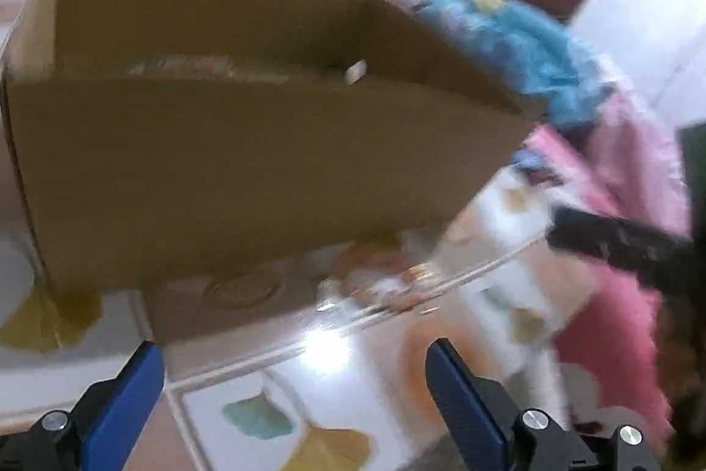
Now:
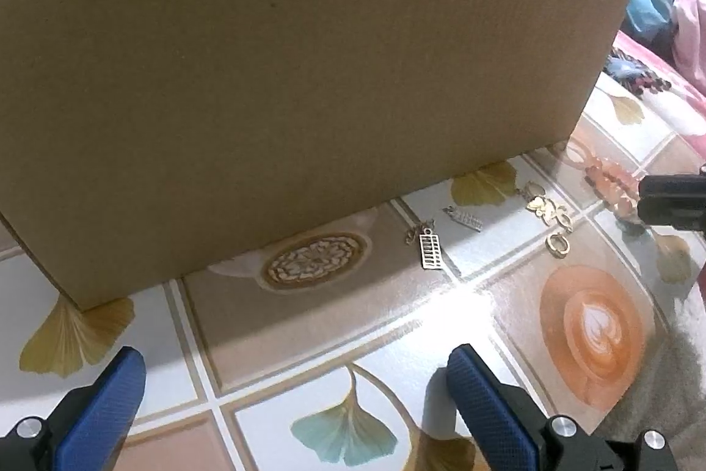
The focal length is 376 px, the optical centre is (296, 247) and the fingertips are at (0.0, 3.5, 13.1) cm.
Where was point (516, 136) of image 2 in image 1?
[412, 216]
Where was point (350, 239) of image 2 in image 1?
[272, 278]
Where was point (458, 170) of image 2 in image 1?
[363, 234]
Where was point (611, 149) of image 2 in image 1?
[488, 234]
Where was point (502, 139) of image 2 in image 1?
[401, 217]
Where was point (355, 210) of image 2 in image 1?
[281, 256]
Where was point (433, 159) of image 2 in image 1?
[346, 226]
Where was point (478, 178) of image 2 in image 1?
[374, 243]
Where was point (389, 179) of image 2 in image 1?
[311, 236]
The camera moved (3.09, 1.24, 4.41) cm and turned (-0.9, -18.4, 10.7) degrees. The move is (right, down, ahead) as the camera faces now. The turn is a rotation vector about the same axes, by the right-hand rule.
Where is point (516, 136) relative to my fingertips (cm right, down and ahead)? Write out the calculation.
Match in image 1: (412, 216)
Lens distortion: too large to triangulate
Estimated depth ≈ 16.5 cm
Right of the camera ≈ 11.5 cm
Down from the camera ≈ -5.8 cm
From the fingertips = (right, down, depth) − fingertips = (11.5, -5.8, 16.5) − (0.0, 3.5, 13.1) = (11.5, -9.3, 3.4) cm
Between the fingers? no
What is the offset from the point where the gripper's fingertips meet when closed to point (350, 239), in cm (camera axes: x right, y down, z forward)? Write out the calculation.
Match in image 1: (272, 278)
Lens distortion: small
Without the rotation = (272, 278) rotated by (0.9, 18.4, -10.7) degrees = (400, 265)
Parallax in x = 400 − 350 = 50 px
Pixels from centre = 400 − 296 = 104 px
Depth = (focal length × move right − pixels from centre × move ahead) ÷ parallax = (376 × 3.09 − 104 × 4.41) ÷ 50 = (1161.84 − 458.64) ÷ 50 = 703.2 ÷ 50 = 14.1 cm
Right of the camera = (x − centre x) × depth ÷ focal length = (350 − 296) × 14.1 ÷ 376 = 2.0 cm
Down from the camera = (y − centre y) × depth ÷ focal length = (239 − 247) × 14.1 ÷ 376 = -0.3 cm
From the fingertips = (right, down, depth) − fingertips = (2.0, -0.3, 14.1) − (0.0, 3.5, 13.1) = (2.0, -3.8, 1.0) cm
Between the fingers? no
